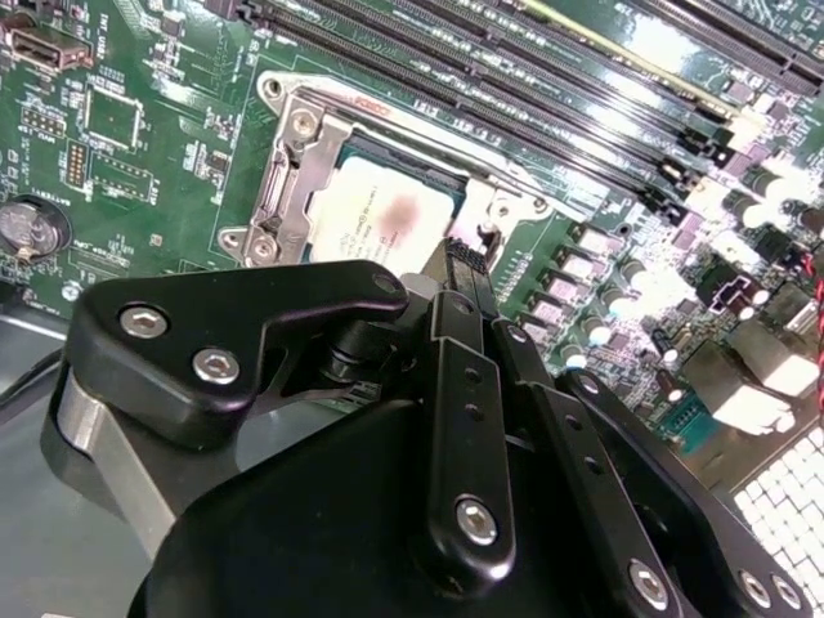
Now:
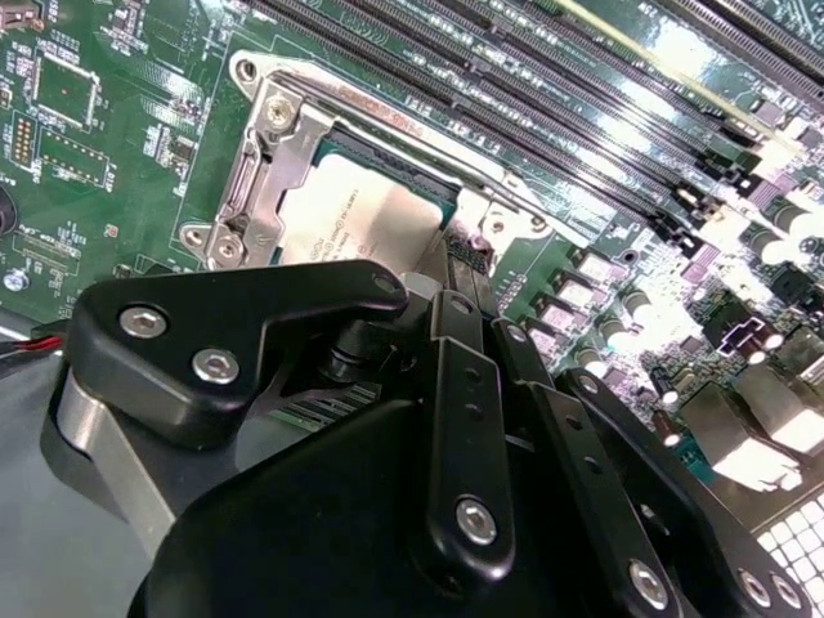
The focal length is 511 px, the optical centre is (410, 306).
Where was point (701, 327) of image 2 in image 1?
[694, 290]
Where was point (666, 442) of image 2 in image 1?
[670, 397]
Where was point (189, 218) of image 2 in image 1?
[226, 223]
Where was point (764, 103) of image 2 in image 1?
[733, 83]
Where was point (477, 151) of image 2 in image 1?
[480, 144]
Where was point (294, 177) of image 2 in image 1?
[319, 179]
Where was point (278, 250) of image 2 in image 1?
[308, 246]
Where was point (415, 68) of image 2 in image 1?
[421, 76]
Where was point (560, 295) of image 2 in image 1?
[564, 268]
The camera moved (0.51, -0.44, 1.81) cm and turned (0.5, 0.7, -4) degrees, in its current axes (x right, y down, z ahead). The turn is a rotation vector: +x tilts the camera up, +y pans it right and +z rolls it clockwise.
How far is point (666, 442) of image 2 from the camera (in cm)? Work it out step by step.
Same point in image 1: (670, 397)
Lens distortion: small
With the camera's turn undone = (670, 397) rotated by (-0.5, -0.7, 4) degrees = (656, 419)
Shift in y = 419 - 442 = -23 px
Pixels from centre = 419 - 306 = 113 px
Depth = (focal length * move down - pixels from centre * move ahead) / shift = (511 * (-0.44) - 113 * 1.81) / (-23) = (-224.84 - 204.53) / (-23) = -429.37 / (-23) = 18.7 cm
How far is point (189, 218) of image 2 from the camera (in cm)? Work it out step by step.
Same point in image 1: (226, 223)
Lens distortion: small
With the camera's turn undone = (226, 223) rotated by (-0.5, -0.7, 4) degrees = (225, 214)
Shift in x = 225 - 189 = 36 px
Pixels from centre = 225 - 410 = -185 px
Depth = (focal length * move right - pixels from centre * move ahead) / shift = (511 * 0.51 - (-185) * 1.81) / 36 = (260.61 - (-334.85)) / 36 = 595.46 / 36 = 16.5 cm
